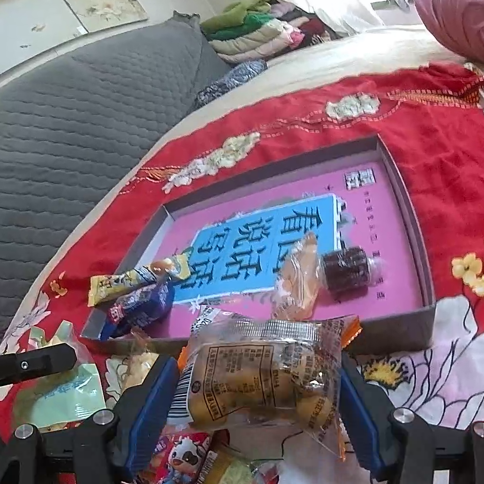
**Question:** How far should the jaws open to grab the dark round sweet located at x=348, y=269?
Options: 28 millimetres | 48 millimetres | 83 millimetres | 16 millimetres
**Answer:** 28 millimetres

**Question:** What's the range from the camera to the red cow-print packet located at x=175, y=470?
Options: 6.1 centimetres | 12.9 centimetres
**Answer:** 12.9 centimetres

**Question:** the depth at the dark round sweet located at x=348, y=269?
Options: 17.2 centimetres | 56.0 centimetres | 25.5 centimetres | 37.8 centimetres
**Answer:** 17.2 centimetres

